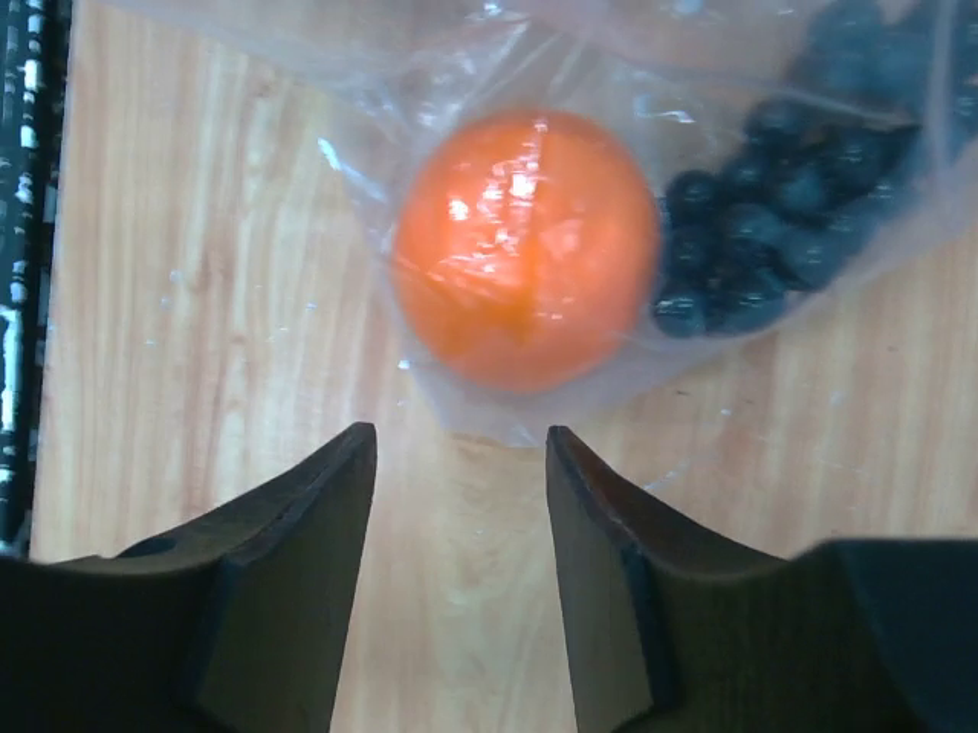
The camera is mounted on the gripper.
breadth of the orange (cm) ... 8
